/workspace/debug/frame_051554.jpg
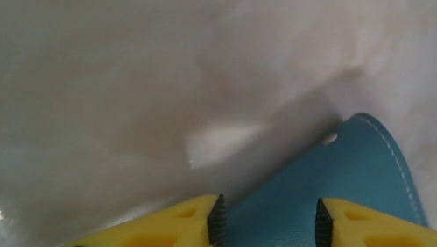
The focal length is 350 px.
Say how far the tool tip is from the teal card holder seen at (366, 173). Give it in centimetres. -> 4.6
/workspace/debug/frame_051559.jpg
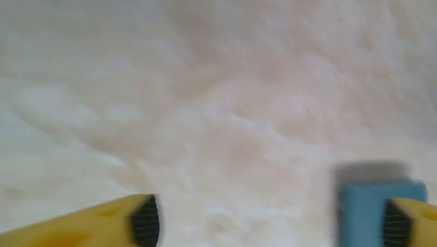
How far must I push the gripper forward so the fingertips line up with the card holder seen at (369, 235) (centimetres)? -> 10.7
